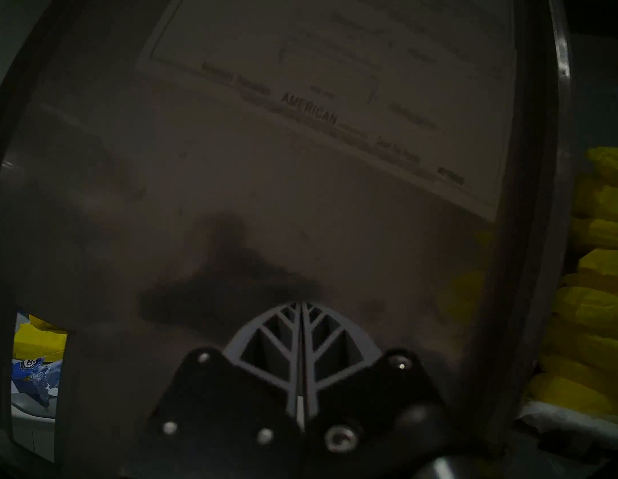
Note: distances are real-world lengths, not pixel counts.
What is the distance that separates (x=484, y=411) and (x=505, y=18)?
0.313m

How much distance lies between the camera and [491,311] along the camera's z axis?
0.564 feet

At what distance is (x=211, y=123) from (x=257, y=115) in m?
0.025

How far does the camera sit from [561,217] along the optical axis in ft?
0.487

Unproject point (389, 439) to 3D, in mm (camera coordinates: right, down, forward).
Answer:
(16, 40, 52)

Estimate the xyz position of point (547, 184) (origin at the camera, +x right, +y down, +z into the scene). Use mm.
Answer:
(157, -35, 160)

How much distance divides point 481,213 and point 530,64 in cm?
14.4

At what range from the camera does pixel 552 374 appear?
0.479 feet

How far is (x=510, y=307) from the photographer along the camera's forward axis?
0.163 m

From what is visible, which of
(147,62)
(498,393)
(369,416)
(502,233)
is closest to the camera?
(369,416)

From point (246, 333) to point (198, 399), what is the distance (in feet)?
0.105

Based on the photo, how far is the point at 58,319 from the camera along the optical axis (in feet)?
0.398

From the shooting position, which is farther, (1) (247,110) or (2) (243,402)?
(1) (247,110)

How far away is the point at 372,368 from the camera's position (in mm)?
74

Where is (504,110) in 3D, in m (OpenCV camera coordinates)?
(0.149, -0.097, 0.186)

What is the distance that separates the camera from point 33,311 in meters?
0.118

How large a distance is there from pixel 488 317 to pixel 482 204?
0.075 m

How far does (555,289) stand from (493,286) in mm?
38

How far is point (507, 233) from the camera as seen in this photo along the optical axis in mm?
176

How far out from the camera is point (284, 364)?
0.083 m

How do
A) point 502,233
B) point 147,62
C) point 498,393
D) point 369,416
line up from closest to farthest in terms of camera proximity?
point 369,416, point 147,62, point 498,393, point 502,233

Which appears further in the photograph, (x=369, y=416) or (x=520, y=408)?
(x=520, y=408)

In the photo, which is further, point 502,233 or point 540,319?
point 502,233
